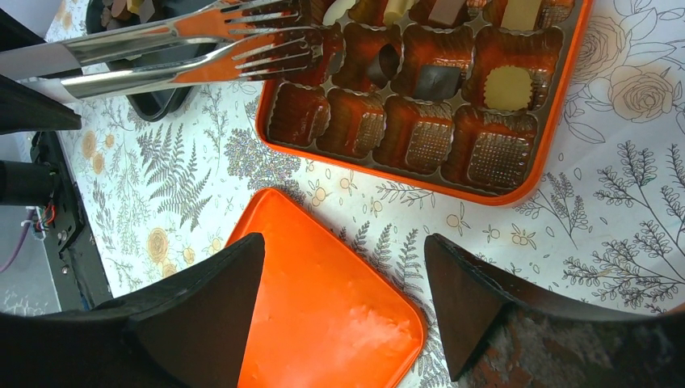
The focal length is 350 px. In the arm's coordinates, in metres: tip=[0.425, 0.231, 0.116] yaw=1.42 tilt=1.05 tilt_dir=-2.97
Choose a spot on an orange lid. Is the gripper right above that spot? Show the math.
Orange lid: at (338, 327)
Where the gripper would land: (421, 235)
Offset right in the image: about -0.066 m
Offset up in the image: about -0.071 m
Image right, in the arm's axes = (cos(yaw), sin(yaw)) = (cos(1.42), sin(1.42)) = (0.150, 0.989)
Image up, in the arm's axes = (-sin(yaw), cos(yaw)) = (-0.989, 0.150)
Move = offset right * image right + offset up * image up = -0.066 * (0.150, 0.989) + (-0.071) * (-0.989, 0.150) = (0.060, -0.076) m
Target = tip + move = (0.425, 0.231) + (0.060, -0.076) = (0.485, 0.155) m
Length of the move = sqrt(0.060^2 + (-0.076)^2) = 0.097 m
Lined up (within 0.02 m)? 0.097 >= 0.02, so no
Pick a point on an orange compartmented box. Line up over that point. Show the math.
Orange compartmented box: at (460, 143)
Where the gripper would land: (421, 235)
Offset right in the image: about 0.033 m
Offset up in the image: about 0.056 m
Image right, in the arm's axes = (cos(yaw), sin(yaw)) = (cos(1.42), sin(1.42)) = (0.150, 0.989)
Image up, in the arm's axes = (-sin(yaw), cos(yaw)) = (-0.989, 0.150)
Move = offset right * image right + offset up * image up = 0.033 * (0.150, 0.989) + 0.056 * (-0.989, 0.150) = (-0.050, 0.041) m
Target = tip + move = (0.425, 0.231) + (-0.050, 0.041) = (0.375, 0.272) m
Length of the move = sqrt((-0.050)^2 + 0.041^2) = 0.065 m
Lined up before the move (within 0.02 m)? 0.065 >= 0.02, so no
